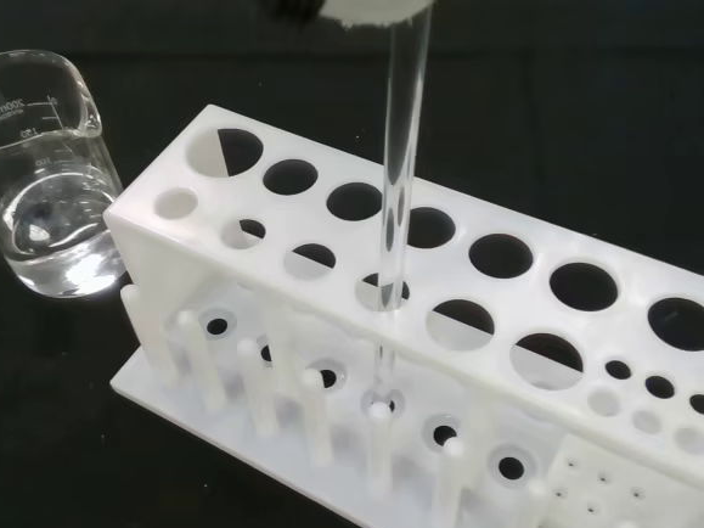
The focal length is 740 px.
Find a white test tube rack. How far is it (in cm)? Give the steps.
Location: (516, 459)
Edge pixels: (353, 521), (467, 196)
Span in the image = √((467 - 353)² + (521 - 196)²) = 344 px
Physical span ≈ 13.1 cm
Distance from the camera = focal length · physical span / span in the image = 740 · 13.1 / 344 = 28.2 cm
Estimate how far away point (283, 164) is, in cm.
29.1
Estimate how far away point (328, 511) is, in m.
0.296
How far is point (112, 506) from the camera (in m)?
0.303
